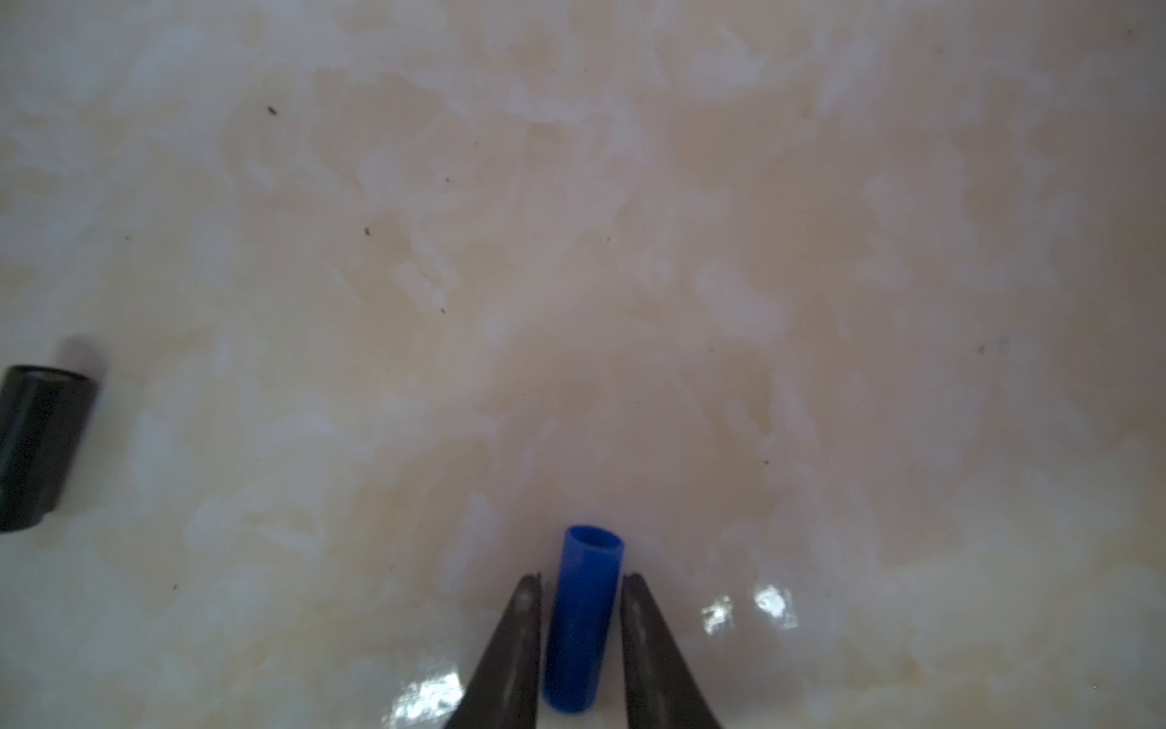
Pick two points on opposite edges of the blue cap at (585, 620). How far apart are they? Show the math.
Physical span ≈ 1.3 cm
Edge pixels: (552, 615), (610, 625)
Span in the image = √((610 − 552)² + (625 − 615)²) = 59 px
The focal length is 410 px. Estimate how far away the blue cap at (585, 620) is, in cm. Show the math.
Depth = focal length × physical span / span in the image = 410 × 1.3 / 59 = 9.0 cm
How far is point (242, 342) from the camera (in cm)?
10.3
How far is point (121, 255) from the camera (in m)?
0.104
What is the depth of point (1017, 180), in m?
0.105
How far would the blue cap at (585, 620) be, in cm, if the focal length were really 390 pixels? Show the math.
Depth = focal length × physical span / span in the image = 390 × 1.3 / 59 = 8.6 cm
